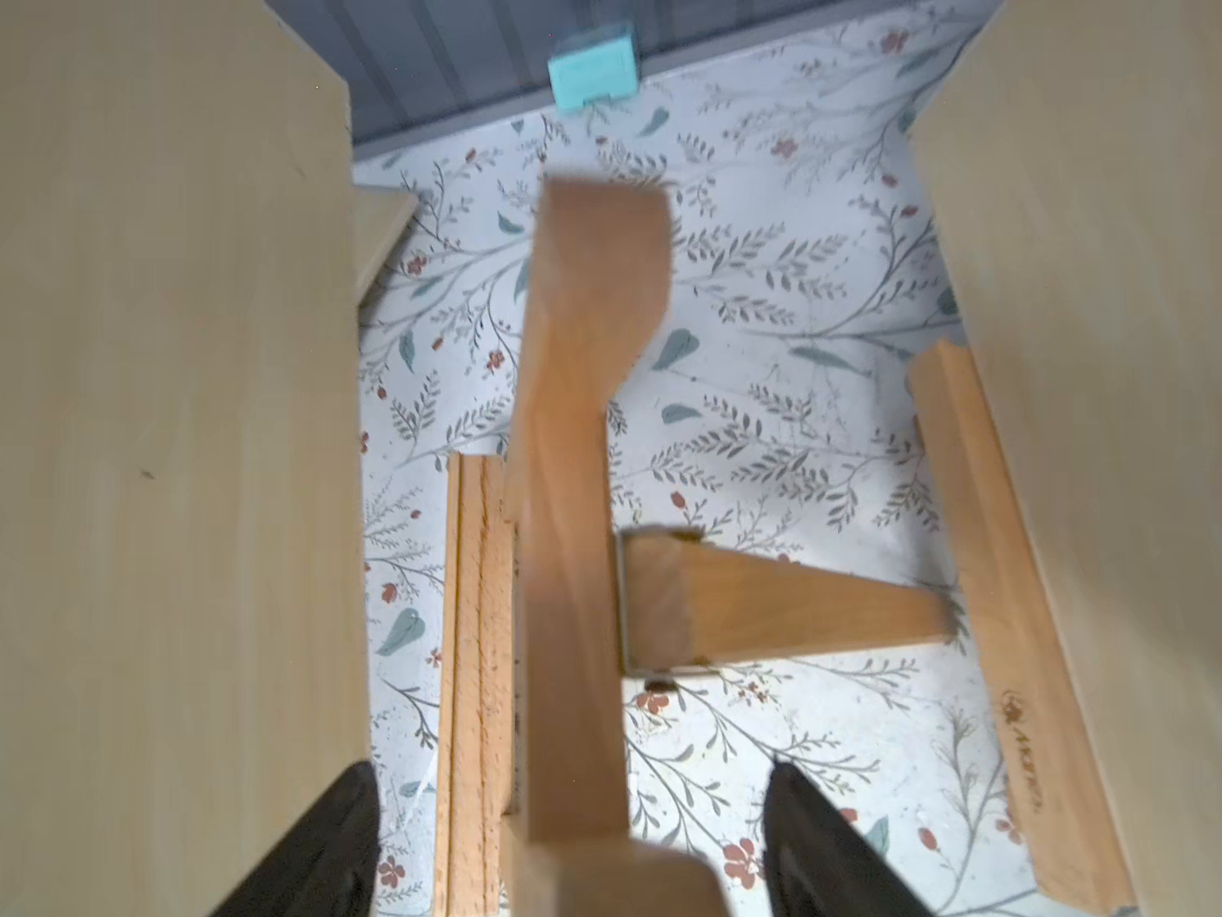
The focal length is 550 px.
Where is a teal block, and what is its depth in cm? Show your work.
Pixel: (588, 73)
Edges: (549, 79), (634, 57)
Size in the image = √((634 − 549)² + (79 − 57)²) = 88 px
True size ≈ 5.8 cm
Distance = focal length × true size / size in the image = 550 × 5.8 / 88 = 36.2 cm
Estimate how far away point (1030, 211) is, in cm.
20.3
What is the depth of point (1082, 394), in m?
0.186
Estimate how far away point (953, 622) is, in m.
0.208
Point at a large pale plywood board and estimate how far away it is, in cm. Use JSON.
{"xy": [1151, 148], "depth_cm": 16.7}
